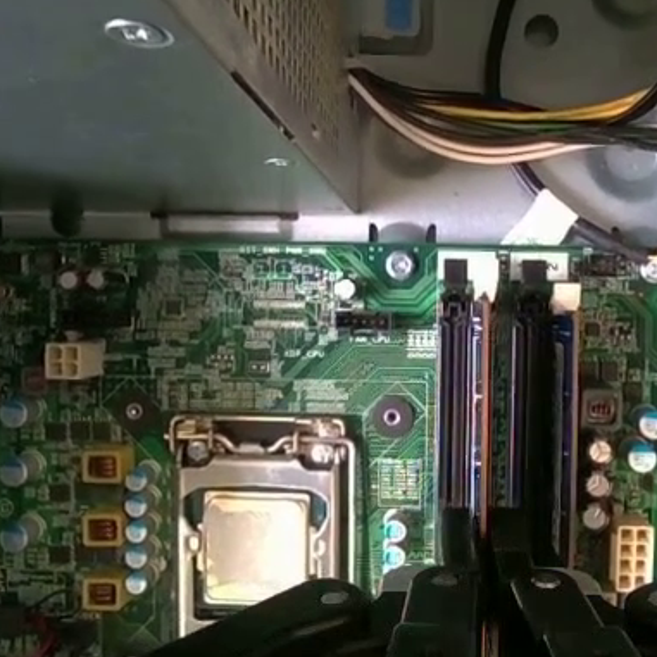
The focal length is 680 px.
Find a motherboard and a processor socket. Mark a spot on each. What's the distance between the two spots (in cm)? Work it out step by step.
Motherboard: pixel (137, 438), depth ~ 19.7 cm
Processor socket: pixel (266, 488), depth ~ 19.4 cm
Difference in the image plane ~ 4.1 cm
Depth difference = 19.7 - 19.4 = 0.3 cm
Straight-line distance = sqrt(difference in the image plane**2 + depth difference**2) = sqrt(4.1**2 + 0.3**2) = 4.1 cm
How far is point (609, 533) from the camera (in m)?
0.188
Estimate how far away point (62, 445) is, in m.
0.198
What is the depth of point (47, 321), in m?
0.197
